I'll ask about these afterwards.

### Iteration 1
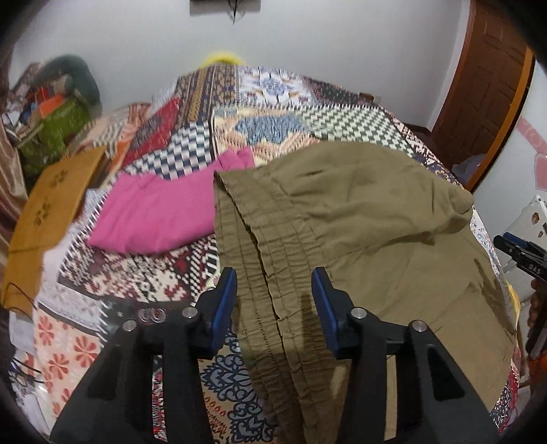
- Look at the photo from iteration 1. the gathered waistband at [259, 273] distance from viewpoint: 16.0cm

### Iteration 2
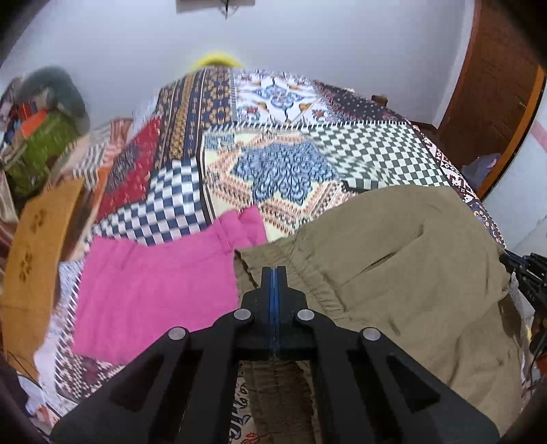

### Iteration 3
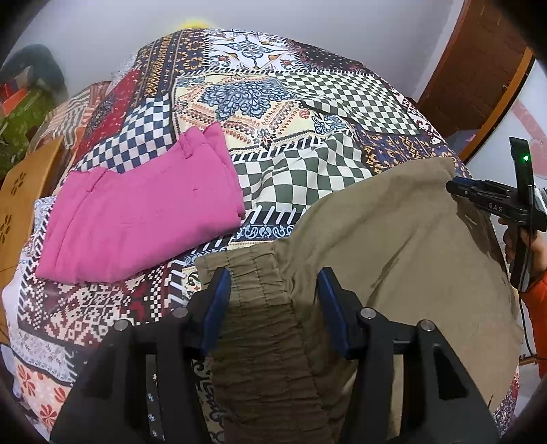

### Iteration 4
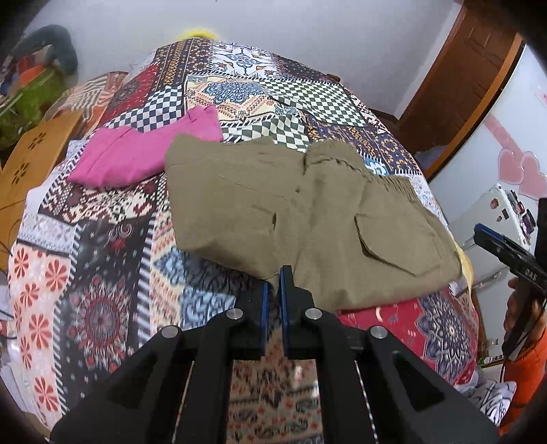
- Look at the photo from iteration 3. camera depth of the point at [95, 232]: 15.3cm
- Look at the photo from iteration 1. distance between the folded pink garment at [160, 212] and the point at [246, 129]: 21.0cm
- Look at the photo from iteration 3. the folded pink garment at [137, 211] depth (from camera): 17.0cm
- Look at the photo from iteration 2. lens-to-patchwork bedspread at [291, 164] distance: 25.8cm
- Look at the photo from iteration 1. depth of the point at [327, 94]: 49.8cm
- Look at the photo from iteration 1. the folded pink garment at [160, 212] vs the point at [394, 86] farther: the point at [394, 86]
